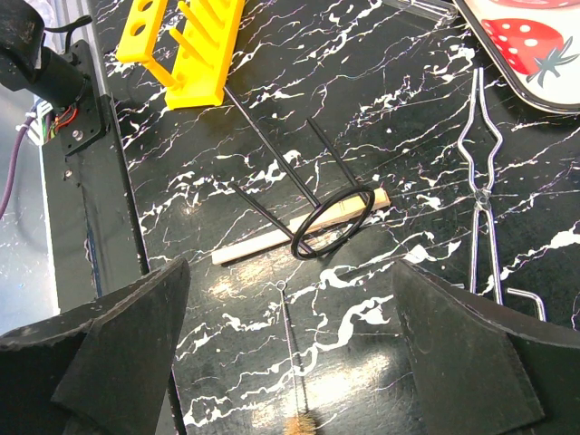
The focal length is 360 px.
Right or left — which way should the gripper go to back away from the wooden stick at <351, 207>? left
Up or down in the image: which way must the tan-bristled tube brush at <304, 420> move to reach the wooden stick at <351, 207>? up
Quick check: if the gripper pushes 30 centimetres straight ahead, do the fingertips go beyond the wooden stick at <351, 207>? yes
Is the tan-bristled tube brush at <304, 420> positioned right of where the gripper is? yes
